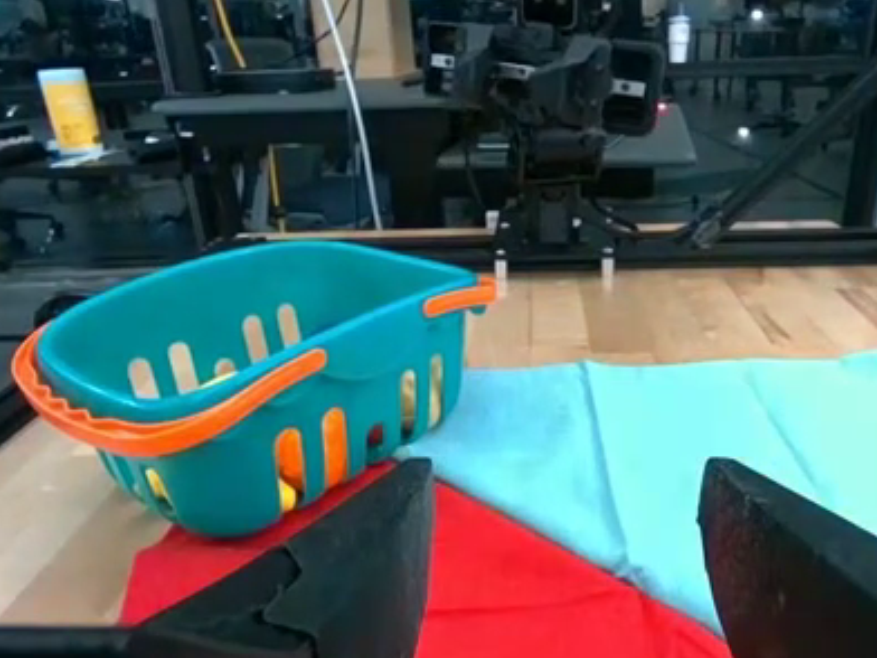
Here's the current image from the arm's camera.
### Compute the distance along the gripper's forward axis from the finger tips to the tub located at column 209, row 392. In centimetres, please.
18.4 cm.

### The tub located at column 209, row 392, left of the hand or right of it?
Left.

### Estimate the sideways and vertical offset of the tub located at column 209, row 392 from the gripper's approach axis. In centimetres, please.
Left by 13.5 cm / down by 5.8 cm.

